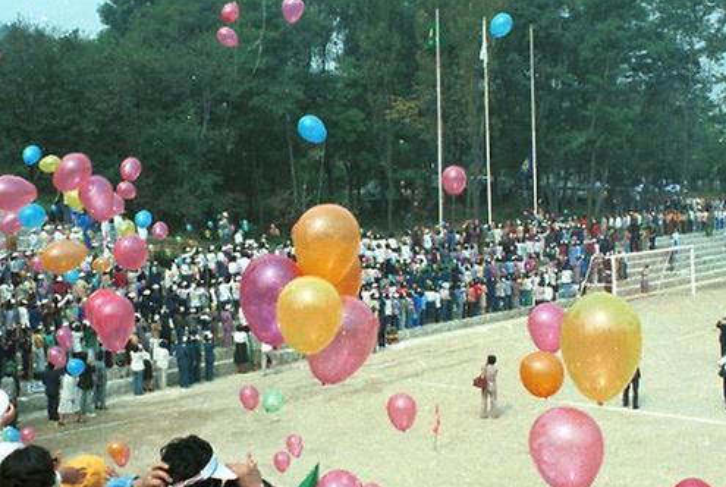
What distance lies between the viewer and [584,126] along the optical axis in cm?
4037

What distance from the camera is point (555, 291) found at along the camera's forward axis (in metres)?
24.6

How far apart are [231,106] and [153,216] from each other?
4.86 metres

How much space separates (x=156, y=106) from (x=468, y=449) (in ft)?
70.0

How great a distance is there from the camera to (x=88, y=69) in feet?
96.6

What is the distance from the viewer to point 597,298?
5.52m

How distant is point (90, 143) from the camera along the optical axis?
94.7 feet

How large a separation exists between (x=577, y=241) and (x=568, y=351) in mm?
22342

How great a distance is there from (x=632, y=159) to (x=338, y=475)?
133 feet

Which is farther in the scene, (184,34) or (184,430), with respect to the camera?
(184,34)

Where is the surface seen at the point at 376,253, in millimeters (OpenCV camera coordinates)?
(294, 211, 22982)

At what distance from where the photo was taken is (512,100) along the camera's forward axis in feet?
133

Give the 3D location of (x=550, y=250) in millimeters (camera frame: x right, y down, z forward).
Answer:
(4858, 170, 26730)

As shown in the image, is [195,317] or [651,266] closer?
[195,317]

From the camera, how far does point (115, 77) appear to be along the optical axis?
29519mm

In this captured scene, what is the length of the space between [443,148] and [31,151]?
26.4 metres

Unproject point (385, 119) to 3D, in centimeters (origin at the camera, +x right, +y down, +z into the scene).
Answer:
(79, -445, 3720)

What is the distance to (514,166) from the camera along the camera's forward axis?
42575 millimetres

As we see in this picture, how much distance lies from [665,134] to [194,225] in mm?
23283

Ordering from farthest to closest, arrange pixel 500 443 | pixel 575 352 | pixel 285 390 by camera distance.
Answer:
pixel 285 390
pixel 500 443
pixel 575 352

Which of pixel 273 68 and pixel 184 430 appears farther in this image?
pixel 273 68

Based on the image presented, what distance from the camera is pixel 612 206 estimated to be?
1749 inches

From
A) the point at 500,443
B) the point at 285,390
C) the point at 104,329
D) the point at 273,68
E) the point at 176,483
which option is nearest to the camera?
the point at 176,483
